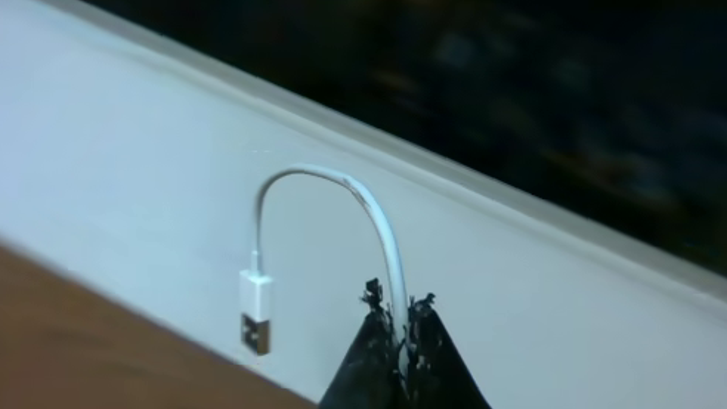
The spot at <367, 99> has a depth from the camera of 55.4 centimetres.
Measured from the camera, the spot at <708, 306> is 49.2 centimetres away.
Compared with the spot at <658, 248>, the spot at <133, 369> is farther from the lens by 13.0 centimetres.
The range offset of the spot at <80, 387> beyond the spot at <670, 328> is 9.4 centimetres.
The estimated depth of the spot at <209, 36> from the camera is 57.8 centimetres.
